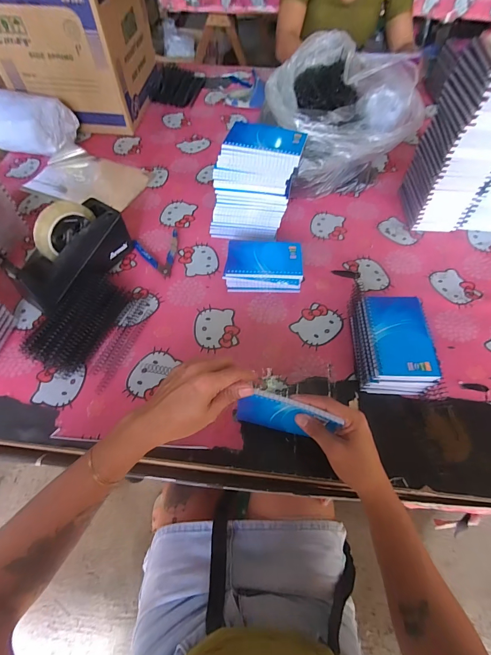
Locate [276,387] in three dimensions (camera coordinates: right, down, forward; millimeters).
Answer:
(47, 90, 489)

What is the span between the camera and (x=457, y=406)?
47.8 centimetres

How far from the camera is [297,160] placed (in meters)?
0.525

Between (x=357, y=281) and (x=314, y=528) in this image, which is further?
(x=357, y=281)

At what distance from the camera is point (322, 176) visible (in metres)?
0.657

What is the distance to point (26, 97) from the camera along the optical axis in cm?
76.5

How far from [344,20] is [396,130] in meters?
0.725

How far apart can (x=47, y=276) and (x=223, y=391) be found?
366mm

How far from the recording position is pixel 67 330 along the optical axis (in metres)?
0.505

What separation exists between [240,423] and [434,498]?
0.900 feet

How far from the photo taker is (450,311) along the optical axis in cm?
56.3

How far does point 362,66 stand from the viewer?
62.9 cm

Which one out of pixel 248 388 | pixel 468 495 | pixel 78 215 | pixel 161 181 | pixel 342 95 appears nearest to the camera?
pixel 248 388

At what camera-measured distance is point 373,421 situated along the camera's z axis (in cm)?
47.5

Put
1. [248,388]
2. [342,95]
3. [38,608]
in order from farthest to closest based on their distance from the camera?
[38,608] > [342,95] > [248,388]

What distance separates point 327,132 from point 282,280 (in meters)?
0.290

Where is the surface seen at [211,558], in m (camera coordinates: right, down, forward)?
(-0.051, 0.344, 0.479)

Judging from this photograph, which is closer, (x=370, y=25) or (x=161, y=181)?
(x=161, y=181)

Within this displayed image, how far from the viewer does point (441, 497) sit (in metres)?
0.422

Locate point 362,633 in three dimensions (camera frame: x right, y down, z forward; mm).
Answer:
(256, 670, 707)

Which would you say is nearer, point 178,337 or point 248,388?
point 248,388

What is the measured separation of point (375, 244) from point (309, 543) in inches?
21.36

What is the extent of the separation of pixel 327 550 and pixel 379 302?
38.4 cm
